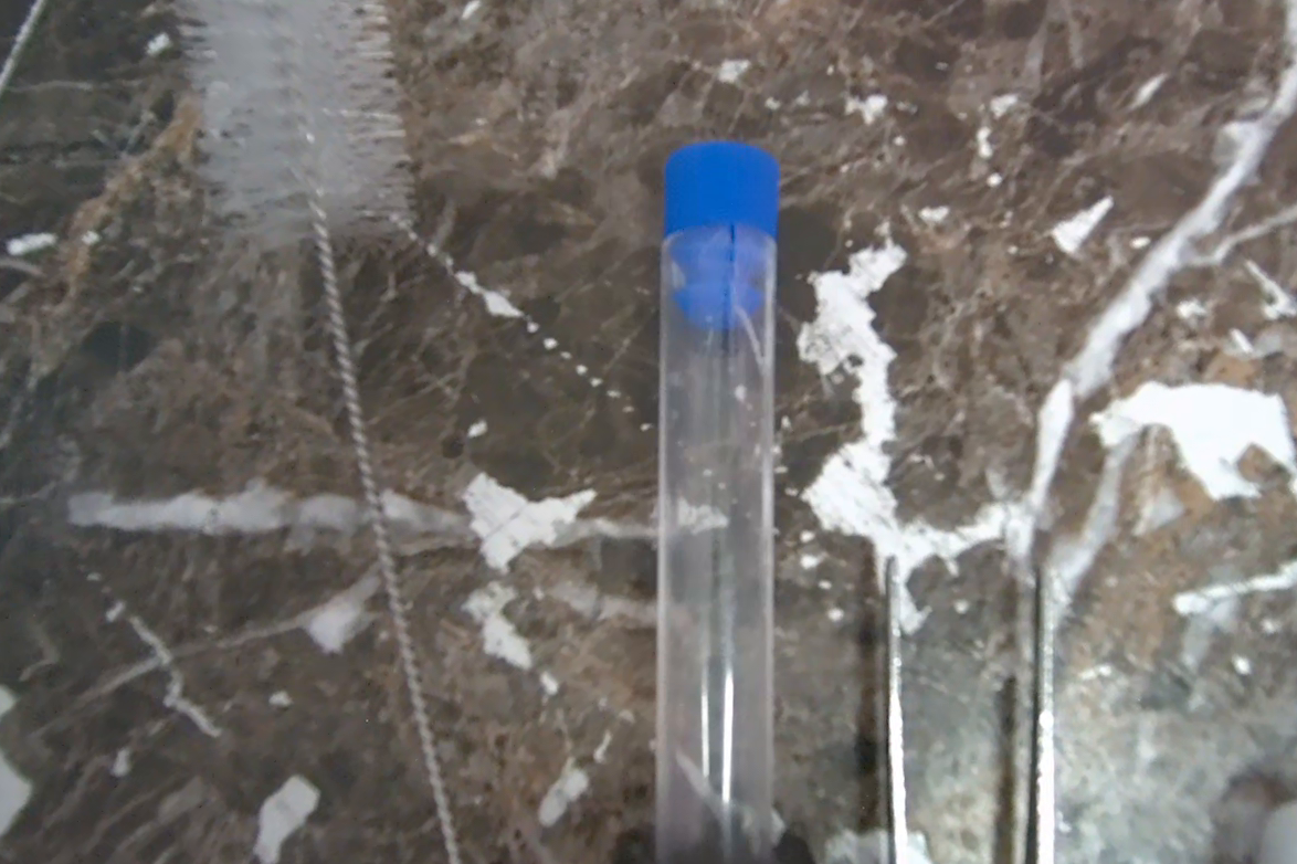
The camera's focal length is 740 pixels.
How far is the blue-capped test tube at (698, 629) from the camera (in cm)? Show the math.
Real size ≈ 1.5 cm
Endpoints: (658, 629), (772, 631)
Size in pixels = √((772 - 658)² + (631 - 629)²) = 114 px
Depth = focal length · real size / size in pixels = 740 · 1.5 / 114 = 9.7 cm
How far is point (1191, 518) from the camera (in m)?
0.103
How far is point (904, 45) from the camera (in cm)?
11.2
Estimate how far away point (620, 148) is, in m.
0.111
